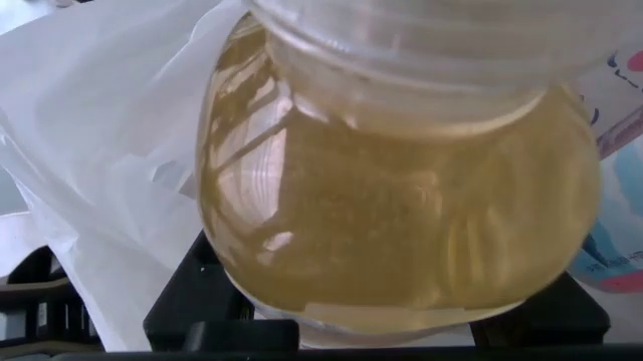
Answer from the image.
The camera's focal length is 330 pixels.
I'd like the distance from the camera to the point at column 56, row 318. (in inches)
Maybe 23.6 in.
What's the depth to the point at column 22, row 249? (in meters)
About 0.656 m.
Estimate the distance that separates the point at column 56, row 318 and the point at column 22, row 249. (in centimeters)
Roughly 17.1 cm in a straight line.
